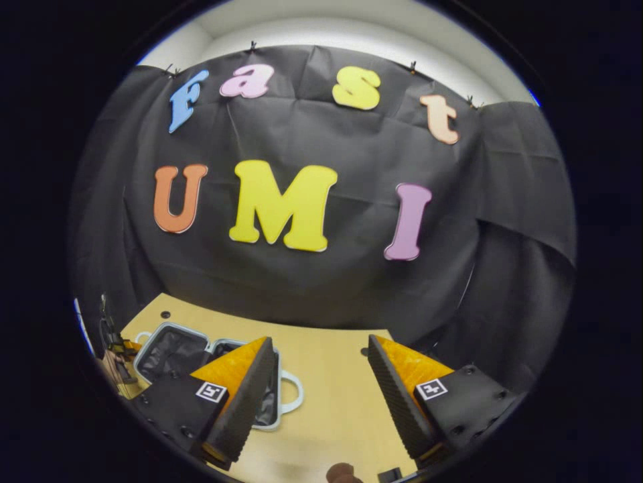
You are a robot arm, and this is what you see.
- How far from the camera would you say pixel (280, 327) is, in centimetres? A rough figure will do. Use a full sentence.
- Along the camera's viewing axis, pixel (280, 327) is 79 centimetres out.
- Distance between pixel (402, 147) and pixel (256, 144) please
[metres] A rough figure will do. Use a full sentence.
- Pixel (402, 147) and pixel (256, 144) are 0.54 metres apart.
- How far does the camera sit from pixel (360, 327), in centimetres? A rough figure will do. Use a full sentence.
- The z-distance from the camera to pixel (360, 327) is 83 centimetres.
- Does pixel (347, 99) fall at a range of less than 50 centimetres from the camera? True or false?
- False.
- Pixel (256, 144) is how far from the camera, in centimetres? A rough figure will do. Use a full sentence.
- In this image, the depth of pixel (256, 144) is roughly 66 centimetres.
